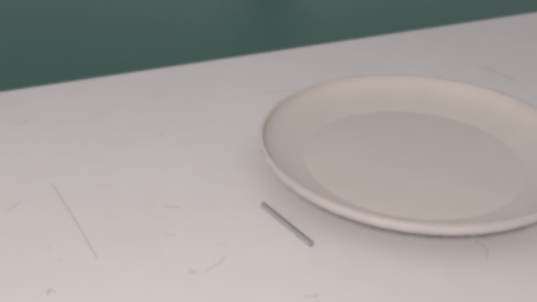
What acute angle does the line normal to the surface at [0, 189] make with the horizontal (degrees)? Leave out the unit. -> 90
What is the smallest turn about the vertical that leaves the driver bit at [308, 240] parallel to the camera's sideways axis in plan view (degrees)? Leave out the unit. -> 54
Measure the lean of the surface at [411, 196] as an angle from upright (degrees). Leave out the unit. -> 90
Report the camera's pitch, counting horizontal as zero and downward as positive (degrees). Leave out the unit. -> 29
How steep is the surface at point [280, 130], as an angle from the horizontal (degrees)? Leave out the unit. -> 27
